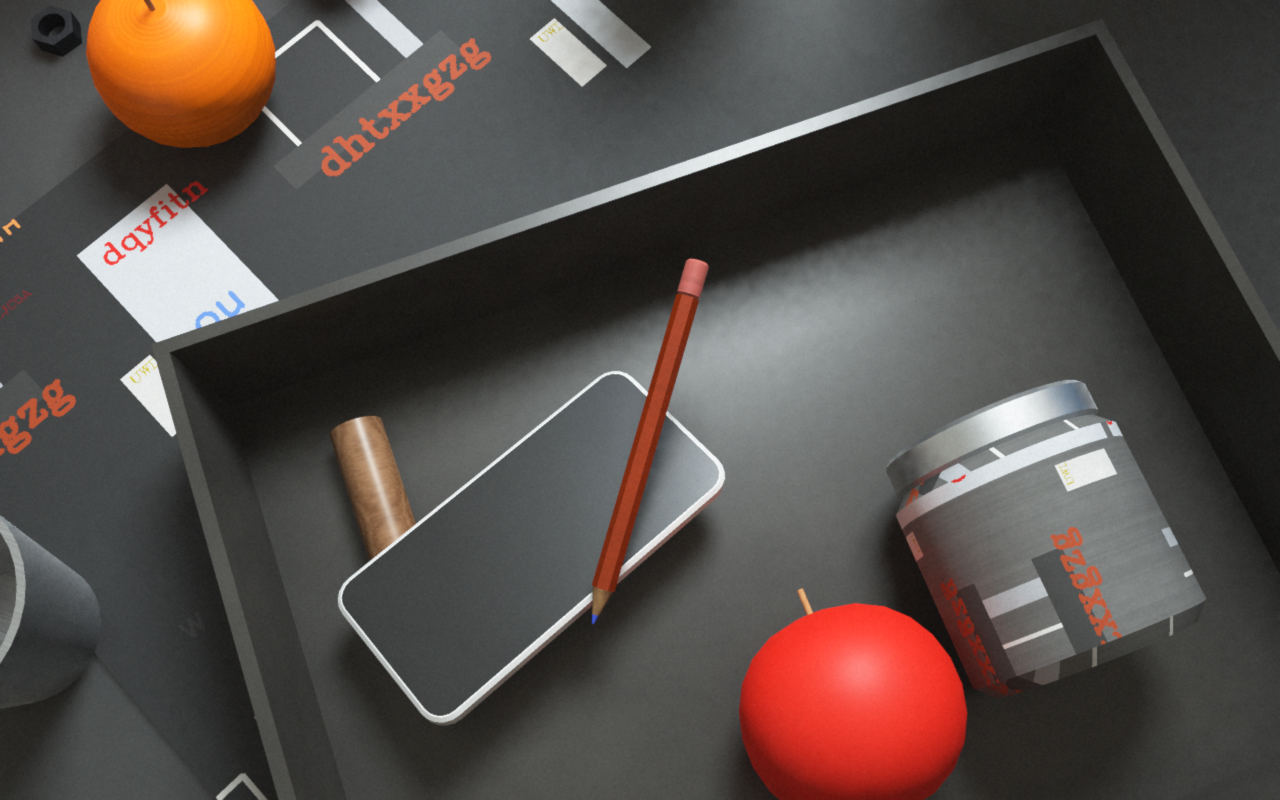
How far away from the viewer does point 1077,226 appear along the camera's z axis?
0.547 metres

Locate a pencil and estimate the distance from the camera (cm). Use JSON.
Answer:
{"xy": [648, 434], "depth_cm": 45.7}

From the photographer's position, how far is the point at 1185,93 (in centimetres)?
57.3

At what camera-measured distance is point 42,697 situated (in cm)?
47.8

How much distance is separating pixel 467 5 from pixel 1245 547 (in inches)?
16.88

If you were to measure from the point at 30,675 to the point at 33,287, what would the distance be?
18.9 cm

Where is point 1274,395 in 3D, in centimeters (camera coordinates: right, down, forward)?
(24.4, -0.2, 46.3)

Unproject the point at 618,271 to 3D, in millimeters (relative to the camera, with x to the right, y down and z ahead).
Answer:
(-10, -58, 540)

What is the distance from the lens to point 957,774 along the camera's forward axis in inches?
18.84

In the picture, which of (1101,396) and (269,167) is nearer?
(1101,396)

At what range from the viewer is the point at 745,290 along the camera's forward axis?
0.538m

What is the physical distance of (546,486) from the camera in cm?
48.3

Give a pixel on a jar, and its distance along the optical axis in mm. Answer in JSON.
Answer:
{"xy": [1040, 540], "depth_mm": 418}

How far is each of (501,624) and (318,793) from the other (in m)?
0.088

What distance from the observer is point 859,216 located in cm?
54.9

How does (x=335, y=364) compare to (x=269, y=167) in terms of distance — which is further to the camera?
(x=269, y=167)

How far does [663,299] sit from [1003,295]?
0.152 metres

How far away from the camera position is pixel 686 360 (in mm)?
528

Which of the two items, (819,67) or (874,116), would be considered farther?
(819,67)
